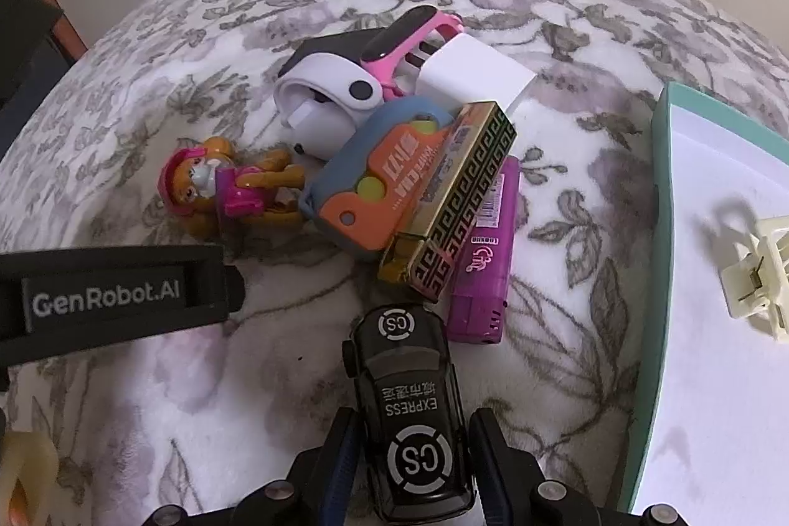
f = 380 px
Can you estimate how wide the black toy car near (x=398, y=361) actually is? Roughly is fine.
0.03 m
